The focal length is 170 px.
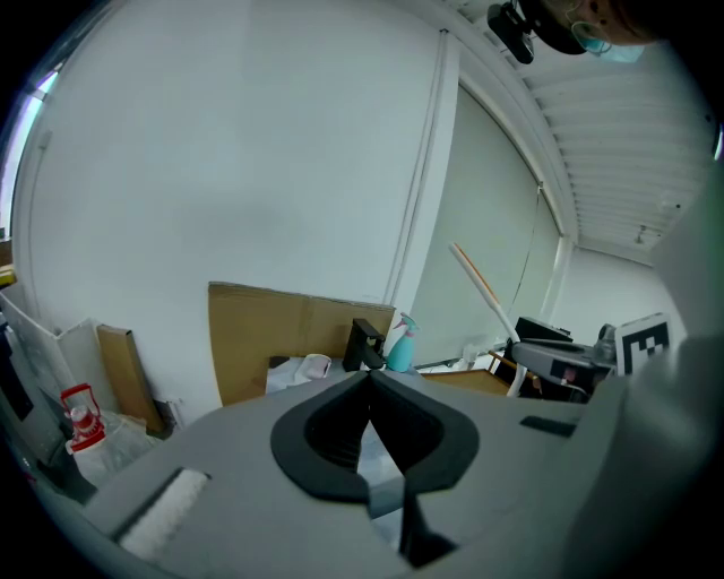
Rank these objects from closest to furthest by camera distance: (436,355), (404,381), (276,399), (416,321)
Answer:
(276,399)
(404,381)
(416,321)
(436,355)

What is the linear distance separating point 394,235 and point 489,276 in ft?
3.625

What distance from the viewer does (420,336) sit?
1043 mm

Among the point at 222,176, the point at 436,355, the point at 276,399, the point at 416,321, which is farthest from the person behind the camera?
the point at 436,355

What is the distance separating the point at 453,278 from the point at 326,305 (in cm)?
85.0

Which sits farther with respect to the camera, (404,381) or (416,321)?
(416,321)

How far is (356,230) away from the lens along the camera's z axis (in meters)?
0.524

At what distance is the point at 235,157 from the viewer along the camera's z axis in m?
0.330

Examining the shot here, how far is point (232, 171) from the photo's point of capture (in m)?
0.339

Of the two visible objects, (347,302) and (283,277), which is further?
(347,302)

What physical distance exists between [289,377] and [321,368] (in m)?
0.094

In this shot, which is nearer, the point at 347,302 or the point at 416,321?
the point at 347,302

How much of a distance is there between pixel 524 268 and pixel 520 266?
0.451 feet

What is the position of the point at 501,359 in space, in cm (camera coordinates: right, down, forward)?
(85.9, 44.6, 86.0)

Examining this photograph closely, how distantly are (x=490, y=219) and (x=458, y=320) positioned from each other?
78.9 cm

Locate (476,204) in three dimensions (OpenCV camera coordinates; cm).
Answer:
(73.8, -55.8, 94.4)

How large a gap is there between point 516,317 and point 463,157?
2.019m

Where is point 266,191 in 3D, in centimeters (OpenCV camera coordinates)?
(-26.9, -26.5, 39.3)

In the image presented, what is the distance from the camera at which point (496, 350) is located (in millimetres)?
1739

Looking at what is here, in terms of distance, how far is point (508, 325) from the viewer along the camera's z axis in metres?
0.189

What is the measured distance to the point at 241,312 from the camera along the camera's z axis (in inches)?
17.12

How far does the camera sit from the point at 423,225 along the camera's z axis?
0.587m

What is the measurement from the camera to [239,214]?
1.248ft
